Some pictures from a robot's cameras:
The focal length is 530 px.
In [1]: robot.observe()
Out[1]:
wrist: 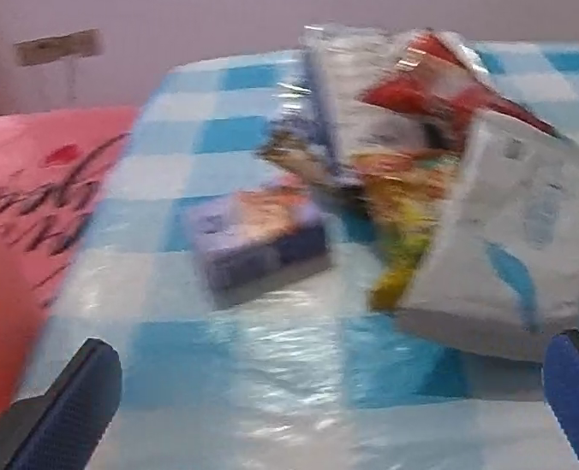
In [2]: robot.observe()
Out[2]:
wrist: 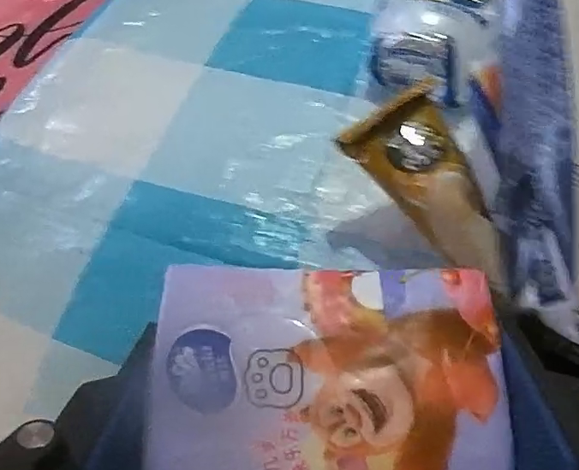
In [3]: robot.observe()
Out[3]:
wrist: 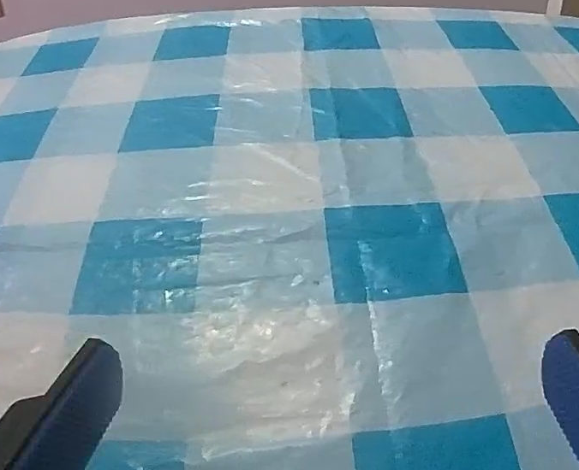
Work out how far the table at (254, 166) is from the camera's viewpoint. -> 0.275 m
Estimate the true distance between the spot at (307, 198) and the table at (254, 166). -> 0.037 m
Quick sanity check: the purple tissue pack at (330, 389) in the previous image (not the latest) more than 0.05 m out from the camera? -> Yes
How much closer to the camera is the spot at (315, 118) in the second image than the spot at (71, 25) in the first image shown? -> 1.371 m
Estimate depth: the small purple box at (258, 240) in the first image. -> 0.290 m
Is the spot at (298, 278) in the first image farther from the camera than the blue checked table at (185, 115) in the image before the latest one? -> Yes
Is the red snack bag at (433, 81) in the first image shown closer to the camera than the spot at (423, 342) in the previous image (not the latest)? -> No
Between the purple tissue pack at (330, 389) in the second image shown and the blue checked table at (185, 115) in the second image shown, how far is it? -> 0.112 m
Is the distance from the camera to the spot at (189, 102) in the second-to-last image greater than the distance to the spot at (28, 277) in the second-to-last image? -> Yes
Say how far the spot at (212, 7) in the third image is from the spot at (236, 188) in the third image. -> 1.290 m
